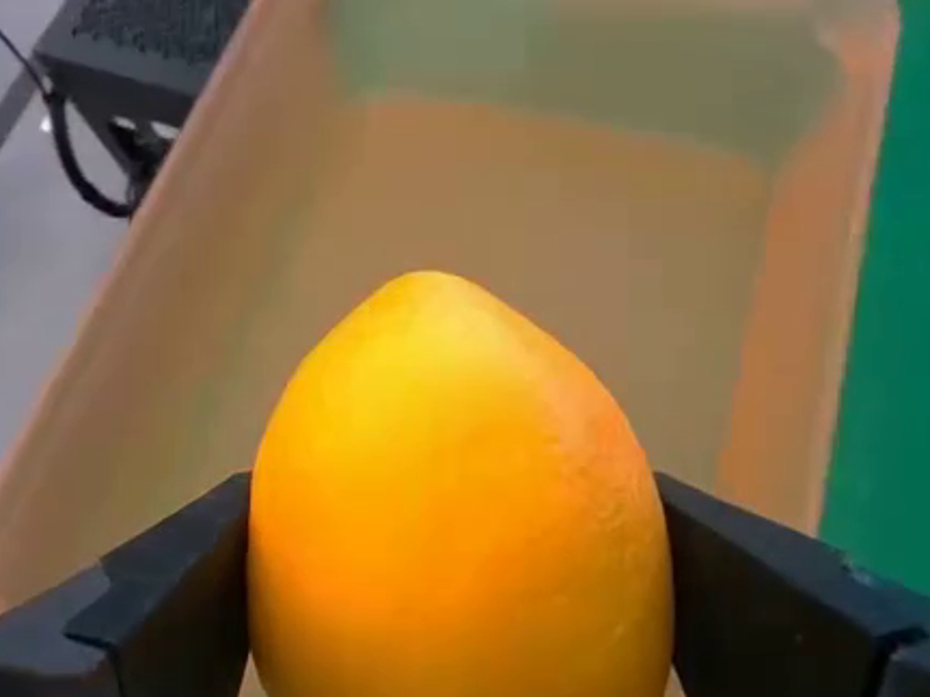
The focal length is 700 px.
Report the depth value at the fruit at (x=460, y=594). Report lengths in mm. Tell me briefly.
Approximately 74 mm.
